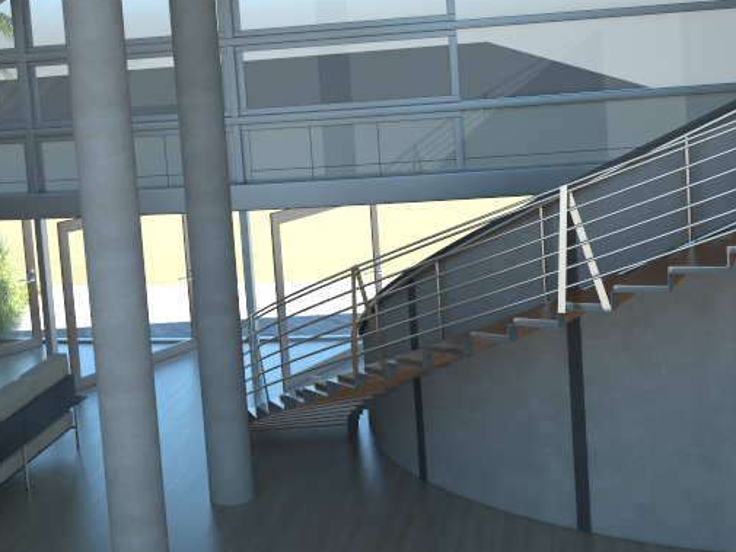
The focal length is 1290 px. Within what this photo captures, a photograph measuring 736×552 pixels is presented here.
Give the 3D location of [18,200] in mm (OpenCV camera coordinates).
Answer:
(-4068, -874, 14777)

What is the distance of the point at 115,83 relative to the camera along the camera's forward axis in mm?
8050

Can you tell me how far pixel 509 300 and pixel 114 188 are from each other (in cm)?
337

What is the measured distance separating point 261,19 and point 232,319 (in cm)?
470

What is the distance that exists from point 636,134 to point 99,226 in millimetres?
7603

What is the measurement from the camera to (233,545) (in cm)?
1004

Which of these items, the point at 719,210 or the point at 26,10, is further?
the point at 26,10

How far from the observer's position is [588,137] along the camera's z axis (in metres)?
14.1

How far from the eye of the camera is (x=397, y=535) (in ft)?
33.1

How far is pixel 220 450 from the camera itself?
35.5ft

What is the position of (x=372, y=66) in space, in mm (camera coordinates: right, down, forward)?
(49, -2300, 14086)

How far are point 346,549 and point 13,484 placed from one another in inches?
141

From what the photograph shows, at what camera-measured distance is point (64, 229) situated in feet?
47.6

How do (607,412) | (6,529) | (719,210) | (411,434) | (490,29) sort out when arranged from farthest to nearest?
(490,29), (411,434), (6,529), (607,412), (719,210)

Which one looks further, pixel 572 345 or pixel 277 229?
pixel 277 229

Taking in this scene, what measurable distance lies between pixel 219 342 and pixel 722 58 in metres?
6.66

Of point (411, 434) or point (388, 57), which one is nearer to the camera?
point (411, 434)

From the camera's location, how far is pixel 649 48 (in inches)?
549

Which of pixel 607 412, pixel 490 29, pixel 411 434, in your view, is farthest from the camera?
pixel 490 29

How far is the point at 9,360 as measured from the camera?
54.2 ft

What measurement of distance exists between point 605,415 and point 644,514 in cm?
75

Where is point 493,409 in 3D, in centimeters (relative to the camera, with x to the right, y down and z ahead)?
(97, 104, 1035)

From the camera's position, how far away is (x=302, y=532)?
10.2 meters
